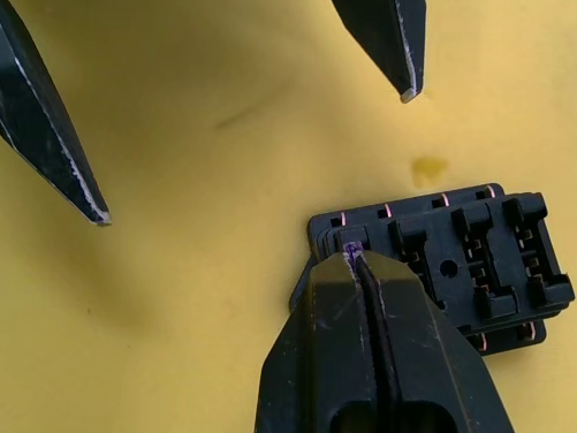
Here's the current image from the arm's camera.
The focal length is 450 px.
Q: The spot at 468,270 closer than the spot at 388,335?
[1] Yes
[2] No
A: [2] No
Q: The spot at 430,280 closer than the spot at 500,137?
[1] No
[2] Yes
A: [2] Yes
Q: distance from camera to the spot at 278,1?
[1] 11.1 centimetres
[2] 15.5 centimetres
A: [2] 15.5 centimetres
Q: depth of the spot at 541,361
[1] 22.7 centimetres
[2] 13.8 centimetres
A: [2] 13.8 centimetres
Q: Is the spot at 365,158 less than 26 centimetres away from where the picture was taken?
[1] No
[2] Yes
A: [2] Yes
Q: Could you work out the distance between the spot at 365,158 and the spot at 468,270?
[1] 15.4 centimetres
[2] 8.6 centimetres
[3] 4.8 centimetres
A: [3] 4.8 centimetres
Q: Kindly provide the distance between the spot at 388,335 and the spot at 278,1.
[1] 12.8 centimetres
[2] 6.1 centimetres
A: [1] 12.8 centimetres
